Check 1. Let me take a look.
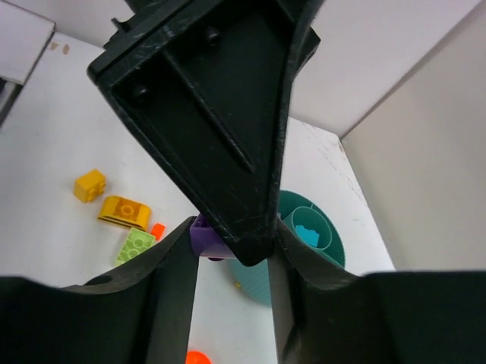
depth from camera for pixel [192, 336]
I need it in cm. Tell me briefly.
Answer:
34.8 cm from the camera.
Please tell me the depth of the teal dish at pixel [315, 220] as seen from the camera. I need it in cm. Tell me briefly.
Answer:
40.4 cm from the camera.
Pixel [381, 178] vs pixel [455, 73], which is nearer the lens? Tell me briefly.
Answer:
Pixel [455, 73] is the nearer one.
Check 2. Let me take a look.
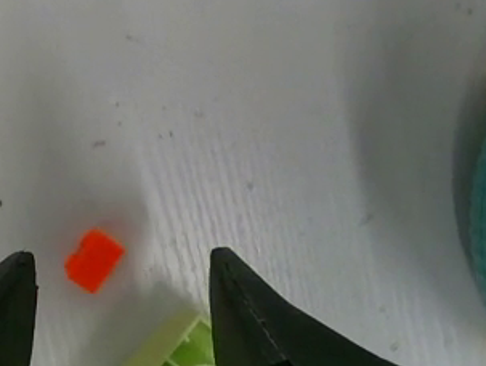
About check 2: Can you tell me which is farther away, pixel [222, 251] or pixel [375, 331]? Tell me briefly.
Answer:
The farther one is pixel [375, 331].
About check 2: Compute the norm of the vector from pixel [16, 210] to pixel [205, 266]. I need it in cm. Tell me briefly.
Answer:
~5.9 cm
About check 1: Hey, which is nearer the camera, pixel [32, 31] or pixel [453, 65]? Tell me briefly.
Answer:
It's pixel [32, 31].
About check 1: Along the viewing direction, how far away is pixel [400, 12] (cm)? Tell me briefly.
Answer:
Looks like 60.3 cm.
